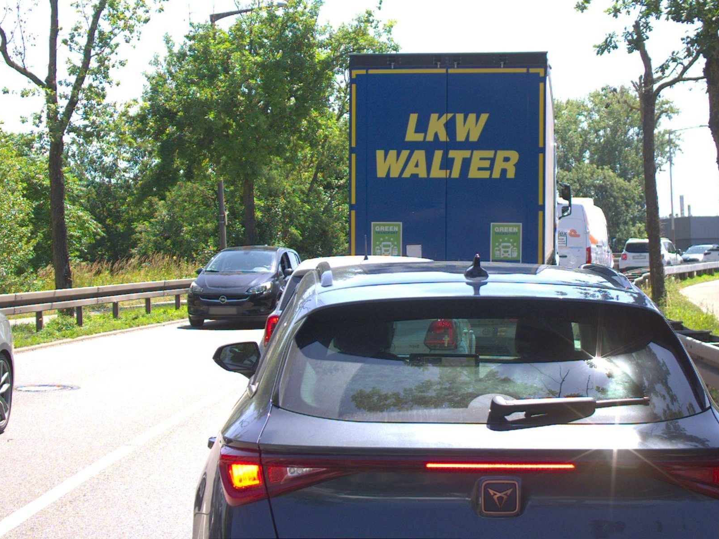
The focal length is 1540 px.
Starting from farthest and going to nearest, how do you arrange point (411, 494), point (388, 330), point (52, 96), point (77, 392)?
point (52, 96)
point (77, 392)
point (388, 330)
point (411, 494)

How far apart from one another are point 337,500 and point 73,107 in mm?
24664

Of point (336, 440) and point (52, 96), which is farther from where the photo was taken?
point (52, 96)

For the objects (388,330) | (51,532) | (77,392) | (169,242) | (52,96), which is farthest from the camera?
(169,242)

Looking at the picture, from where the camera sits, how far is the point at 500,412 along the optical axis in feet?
13.7

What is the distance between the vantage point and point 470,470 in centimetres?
391

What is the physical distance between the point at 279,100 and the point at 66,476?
30.0 m

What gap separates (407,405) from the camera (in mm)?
4068

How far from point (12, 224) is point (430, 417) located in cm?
3466

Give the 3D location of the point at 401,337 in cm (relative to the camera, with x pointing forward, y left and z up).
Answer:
(439, -12, -19)

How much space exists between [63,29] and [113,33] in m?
1.03

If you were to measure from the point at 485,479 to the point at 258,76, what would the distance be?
34917 mm

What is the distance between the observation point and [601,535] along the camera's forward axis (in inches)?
155

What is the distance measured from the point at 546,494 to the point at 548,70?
16.3 metres

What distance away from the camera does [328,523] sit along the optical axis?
13.2ft

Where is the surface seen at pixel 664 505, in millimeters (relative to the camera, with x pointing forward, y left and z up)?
(3945, -778, -600)

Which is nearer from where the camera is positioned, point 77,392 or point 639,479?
point 639,479

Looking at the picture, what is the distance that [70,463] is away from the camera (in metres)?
10.8

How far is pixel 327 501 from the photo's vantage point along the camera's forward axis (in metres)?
3.88

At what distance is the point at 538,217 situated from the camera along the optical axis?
64.8 feet

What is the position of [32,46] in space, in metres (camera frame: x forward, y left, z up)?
(27.74, 5.91, 4.01)

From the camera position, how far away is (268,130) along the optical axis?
39636 mm
